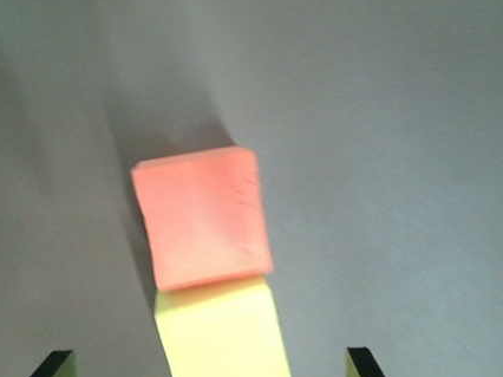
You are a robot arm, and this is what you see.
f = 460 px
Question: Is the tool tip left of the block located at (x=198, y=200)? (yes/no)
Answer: No

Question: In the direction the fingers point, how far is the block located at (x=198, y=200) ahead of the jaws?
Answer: 7.1 centimetres

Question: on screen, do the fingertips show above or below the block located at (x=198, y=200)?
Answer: Below

